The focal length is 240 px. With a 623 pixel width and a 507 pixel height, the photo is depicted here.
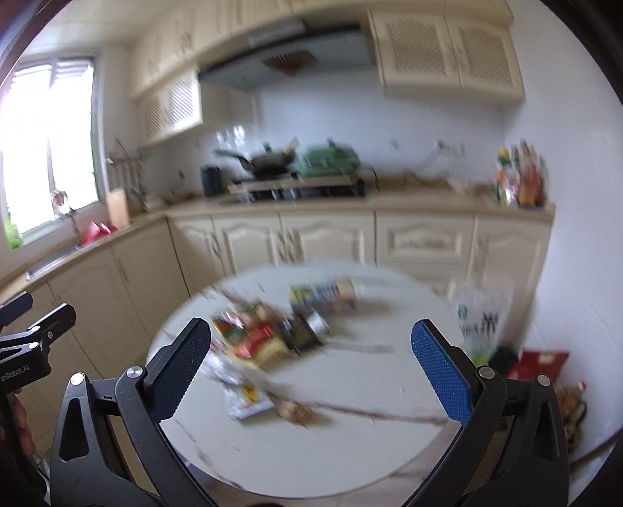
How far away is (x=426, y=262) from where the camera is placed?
0.920 metres

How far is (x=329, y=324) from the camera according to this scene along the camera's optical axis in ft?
1.392

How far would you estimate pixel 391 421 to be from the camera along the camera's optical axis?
229 millimetres

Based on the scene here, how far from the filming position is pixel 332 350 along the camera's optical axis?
36.4cm

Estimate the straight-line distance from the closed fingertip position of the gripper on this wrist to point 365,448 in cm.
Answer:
21.0

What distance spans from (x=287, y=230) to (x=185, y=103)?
1156 millimetres

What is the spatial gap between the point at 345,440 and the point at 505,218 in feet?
3.187

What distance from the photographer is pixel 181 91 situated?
120.4cm

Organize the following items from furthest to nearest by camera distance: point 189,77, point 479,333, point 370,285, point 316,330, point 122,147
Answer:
point 122,147
point 189,77
point 479,333
point 370,285
point 316,330

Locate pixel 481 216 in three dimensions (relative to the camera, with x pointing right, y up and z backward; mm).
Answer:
(684, 141, -762)

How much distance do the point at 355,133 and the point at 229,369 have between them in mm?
1351

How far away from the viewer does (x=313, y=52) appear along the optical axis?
859 mm

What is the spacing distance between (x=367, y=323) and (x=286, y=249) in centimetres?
74.6

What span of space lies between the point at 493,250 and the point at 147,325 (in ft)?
6.061

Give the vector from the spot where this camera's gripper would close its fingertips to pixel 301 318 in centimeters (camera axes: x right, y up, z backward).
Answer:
(-1.2, -8.2, -29.0)

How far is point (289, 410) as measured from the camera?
255mm

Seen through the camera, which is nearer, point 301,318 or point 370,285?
point 301,318

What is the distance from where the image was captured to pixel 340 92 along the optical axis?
1185 millimetres

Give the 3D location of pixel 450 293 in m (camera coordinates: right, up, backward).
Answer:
(0.630, -0.185, -0.925)

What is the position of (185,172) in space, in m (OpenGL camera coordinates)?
(-1.061, 0.682, -1.805)

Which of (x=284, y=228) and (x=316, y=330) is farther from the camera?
(x=284, y=228)

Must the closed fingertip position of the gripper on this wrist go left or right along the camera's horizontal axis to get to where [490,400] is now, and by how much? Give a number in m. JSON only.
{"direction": "right", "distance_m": 0.055}

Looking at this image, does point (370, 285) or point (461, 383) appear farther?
point (370, 285)

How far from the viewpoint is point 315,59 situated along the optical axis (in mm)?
951

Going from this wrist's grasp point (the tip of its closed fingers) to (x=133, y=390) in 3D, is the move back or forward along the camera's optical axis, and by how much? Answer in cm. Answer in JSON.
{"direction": "back", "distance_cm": 7.7}

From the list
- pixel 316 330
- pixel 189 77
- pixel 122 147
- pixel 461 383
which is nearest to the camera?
pixel 461 383

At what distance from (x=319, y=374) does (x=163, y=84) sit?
202.6 cm
